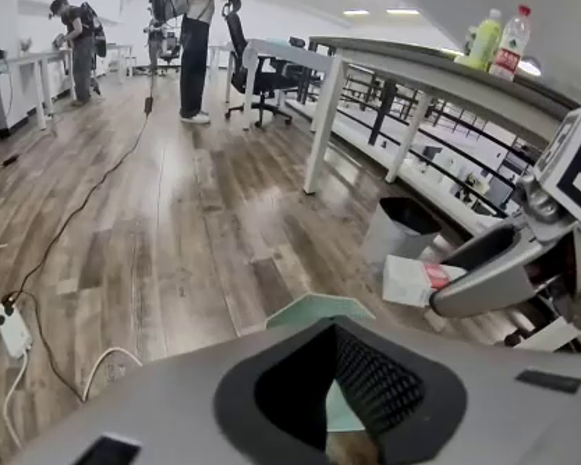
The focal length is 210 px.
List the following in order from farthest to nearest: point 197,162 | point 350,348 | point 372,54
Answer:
point 197,162 > point 372,54 > point 350,348

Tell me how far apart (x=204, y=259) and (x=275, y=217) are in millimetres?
348

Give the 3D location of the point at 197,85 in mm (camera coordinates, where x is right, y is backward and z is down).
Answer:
(-781, -1411, -1138)

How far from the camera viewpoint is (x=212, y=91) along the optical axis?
268.8 cm

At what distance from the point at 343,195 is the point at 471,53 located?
2.921 ft

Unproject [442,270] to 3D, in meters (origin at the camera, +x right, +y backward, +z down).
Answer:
(0.137, -0.162, 0.038)

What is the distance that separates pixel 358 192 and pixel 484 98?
90.6 centimetres

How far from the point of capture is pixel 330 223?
949 millimetres

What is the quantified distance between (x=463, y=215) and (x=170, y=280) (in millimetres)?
1526

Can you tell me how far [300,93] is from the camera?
246.6cm

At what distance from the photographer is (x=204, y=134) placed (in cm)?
147.7

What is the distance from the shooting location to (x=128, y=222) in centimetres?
76.8

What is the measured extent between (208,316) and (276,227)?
43.7cm

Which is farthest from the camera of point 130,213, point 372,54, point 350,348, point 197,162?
point 197,162

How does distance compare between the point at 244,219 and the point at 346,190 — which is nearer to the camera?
the point at 244,219

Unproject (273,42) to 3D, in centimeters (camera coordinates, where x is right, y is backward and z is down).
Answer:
(-17.2, -118.8, -135.9)

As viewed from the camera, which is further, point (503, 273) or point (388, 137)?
point (388, 137)

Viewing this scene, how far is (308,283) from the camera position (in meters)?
0.708

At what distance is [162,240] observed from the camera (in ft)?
2.435

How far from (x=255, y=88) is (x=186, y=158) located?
1.032m

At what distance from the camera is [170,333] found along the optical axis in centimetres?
52.7

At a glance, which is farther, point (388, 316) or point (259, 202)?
point (259, 202)

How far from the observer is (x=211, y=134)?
149.2 cm
